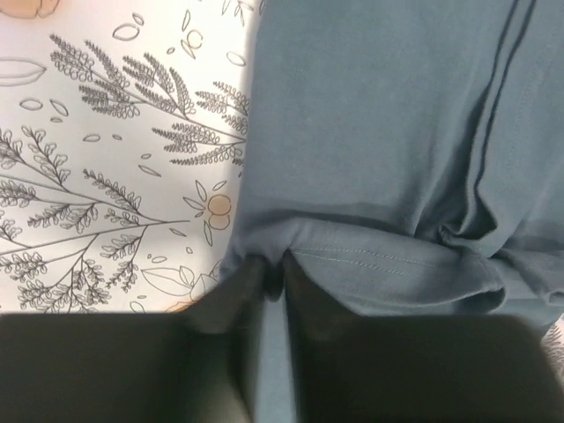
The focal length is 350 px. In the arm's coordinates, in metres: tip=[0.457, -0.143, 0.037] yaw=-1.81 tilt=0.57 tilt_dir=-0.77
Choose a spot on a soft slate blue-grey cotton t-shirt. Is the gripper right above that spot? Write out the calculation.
Soft slate blue-grey cotton t-shirt: at (404, 162)
Spot straight below the gripper: (271, 256)
Offset right in the picture ≈ 0.065 m
Offset up in the picture ≈ 0.036 m
Picture right, in the arm's axes = (cos(yaw), sin(yaw)) = (cos(-1.81), sin(-1.81)) = (-0.237, -0.972)
Picture up, in the arm's axes = (-sin(yaw), cos(yaw)) = (0.972, -0.237)
Move = offset right * picture right + offset up * picture up = 0.065 * (-0.237, -0.972) + 0.036 * (0.972, -0.237) = (0.020, -0.072) m
New position = tip + move = (0.457, -0.143) + (0.020, -0.072) = (0.477, -0.215) m
Length of the move = sqrt(0.020^2 + (-0.072)^2) = 0.075 m
Lined up (within 0.02 m)? 0.075 >= 0.02, so no
